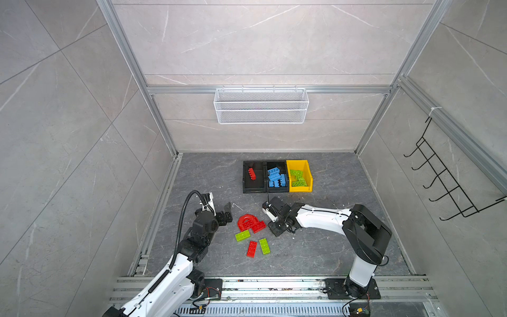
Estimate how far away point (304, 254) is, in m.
0.836
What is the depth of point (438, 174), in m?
0.701
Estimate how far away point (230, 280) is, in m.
0.787
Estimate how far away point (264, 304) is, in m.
0.721
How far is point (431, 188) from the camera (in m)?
0.729
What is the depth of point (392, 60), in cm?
85.5
